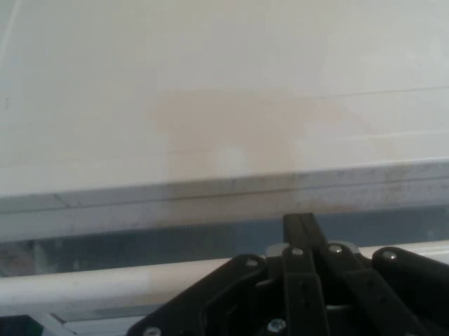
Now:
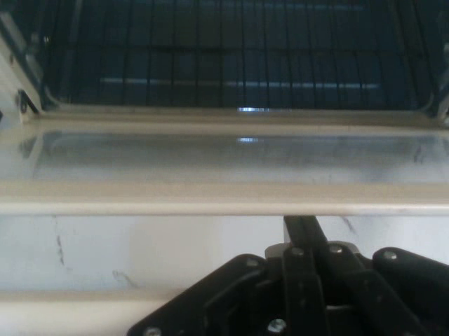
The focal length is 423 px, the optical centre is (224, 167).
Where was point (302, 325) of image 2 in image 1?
on the gripper
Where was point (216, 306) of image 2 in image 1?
on the gripper
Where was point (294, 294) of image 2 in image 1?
on the gripper
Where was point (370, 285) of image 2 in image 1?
on the gripper
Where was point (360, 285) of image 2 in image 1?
on the gripper
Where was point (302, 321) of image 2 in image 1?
on the gripper
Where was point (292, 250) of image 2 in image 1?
on the gripper
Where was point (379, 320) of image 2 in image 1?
on the gripper
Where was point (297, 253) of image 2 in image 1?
on the gripper
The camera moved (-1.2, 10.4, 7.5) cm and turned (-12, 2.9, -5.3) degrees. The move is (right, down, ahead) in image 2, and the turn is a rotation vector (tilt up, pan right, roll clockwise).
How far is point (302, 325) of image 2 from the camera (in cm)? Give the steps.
Same point in image 1: it moves with the camera, so can't triangulate
Depth by eye ≈ 9.7 cm
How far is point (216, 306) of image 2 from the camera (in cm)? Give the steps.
Same point in image 1: it moves with the camera, so can't triangulate
Depth by eye ≈ 11.4 cm
